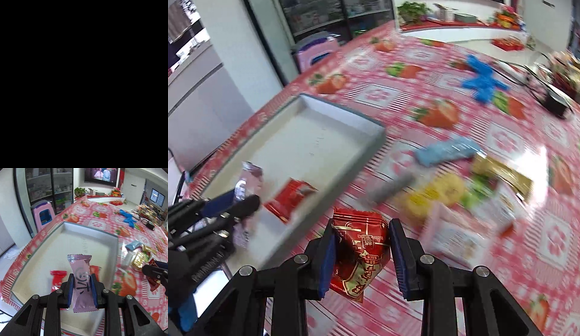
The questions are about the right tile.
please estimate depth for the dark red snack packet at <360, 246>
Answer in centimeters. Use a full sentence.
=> From the viewpoint of this photo, the dark red snack packet at <360, 246> is 9.5 centimeters away.
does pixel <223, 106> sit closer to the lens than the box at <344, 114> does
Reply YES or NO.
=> NO
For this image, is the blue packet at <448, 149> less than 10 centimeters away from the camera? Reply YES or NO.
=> NO
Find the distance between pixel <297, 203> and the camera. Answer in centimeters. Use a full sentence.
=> From the viewpoint of this photo, pixel <297, 203> is 21.3 centimeters away.
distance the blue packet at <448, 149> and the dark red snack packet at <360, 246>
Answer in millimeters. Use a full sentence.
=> In the real scene, the blue packet at <448, 149> and the dark red snack packet at <360, 246> are separated by 185 millimeters, point to point.
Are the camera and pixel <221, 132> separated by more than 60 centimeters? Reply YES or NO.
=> YES
